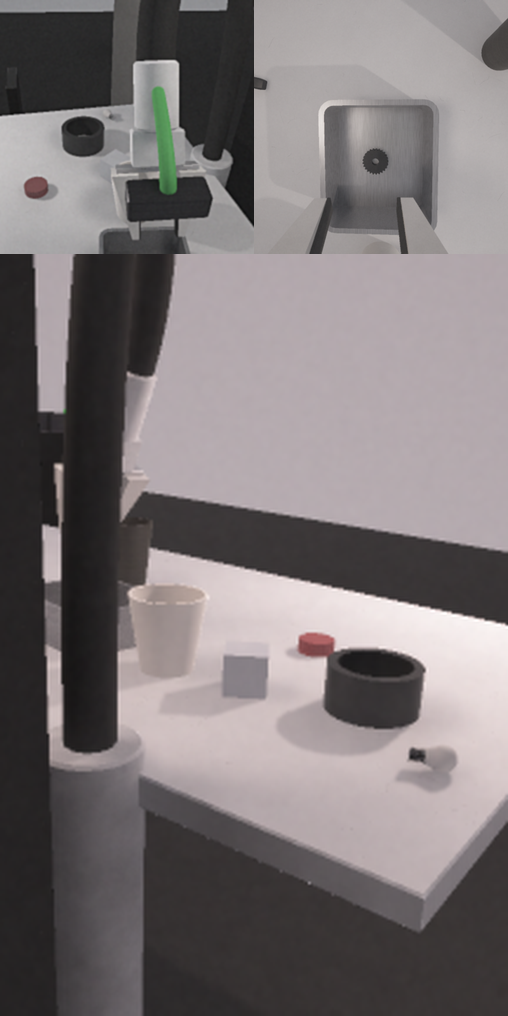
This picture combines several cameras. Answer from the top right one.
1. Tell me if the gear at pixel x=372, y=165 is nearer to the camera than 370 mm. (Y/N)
Y
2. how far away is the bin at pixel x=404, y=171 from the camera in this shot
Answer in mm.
231 mm
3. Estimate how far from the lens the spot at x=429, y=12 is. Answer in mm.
221 mm
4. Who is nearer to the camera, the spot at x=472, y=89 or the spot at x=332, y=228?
The spot at x=332, y=228
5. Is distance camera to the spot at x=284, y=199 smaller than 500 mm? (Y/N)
Y
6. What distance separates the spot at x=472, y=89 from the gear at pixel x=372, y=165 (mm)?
166 mm
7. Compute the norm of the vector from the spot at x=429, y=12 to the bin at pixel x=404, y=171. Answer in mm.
211 mm
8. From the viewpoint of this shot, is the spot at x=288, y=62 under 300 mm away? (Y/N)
Y
